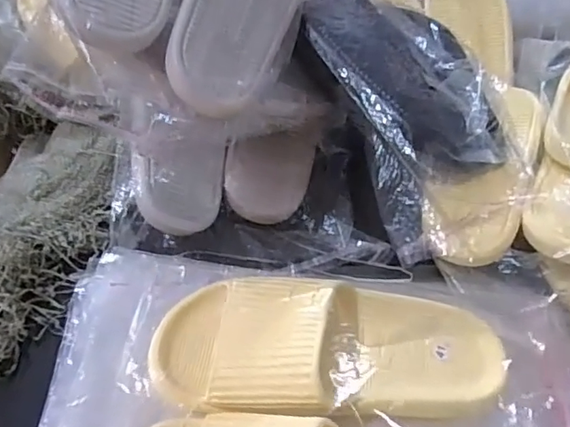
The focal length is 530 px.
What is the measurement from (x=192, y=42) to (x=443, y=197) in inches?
10.72

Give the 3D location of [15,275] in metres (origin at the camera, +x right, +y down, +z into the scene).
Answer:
(-0.227, 0.052, 0.450)

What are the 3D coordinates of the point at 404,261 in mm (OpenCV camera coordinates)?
(105, 41, 469)

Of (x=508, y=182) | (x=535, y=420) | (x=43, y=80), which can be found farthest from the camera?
(x=508, y=182)

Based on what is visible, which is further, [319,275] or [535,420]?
[319,275]

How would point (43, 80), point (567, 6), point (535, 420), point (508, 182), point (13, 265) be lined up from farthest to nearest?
point (567, 6), point (508, 182), point (13, 265), point (535, 420), point (43, 80)

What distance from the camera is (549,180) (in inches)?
20.32

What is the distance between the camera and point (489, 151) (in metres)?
0.488

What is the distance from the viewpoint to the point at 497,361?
0.418 m

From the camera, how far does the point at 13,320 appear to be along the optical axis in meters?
0.433

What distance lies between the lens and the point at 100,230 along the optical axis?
50.5 centimetres

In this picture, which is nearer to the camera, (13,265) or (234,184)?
(13,265)

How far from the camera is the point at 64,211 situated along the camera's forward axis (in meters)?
0.507

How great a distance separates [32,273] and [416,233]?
1.099 feet

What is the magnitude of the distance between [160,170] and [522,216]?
1.093 ft

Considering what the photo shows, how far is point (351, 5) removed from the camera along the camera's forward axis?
1.820 ft

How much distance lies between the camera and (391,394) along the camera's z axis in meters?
0.409

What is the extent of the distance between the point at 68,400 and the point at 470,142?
39.4cm

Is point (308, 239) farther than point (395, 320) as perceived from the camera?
Yes

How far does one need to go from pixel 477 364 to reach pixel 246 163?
0.901ft

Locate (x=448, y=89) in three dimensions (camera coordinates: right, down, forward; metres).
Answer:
(0.169, -0.128, 0.543)

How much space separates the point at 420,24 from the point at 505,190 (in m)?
0.242

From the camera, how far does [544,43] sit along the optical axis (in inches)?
26.75
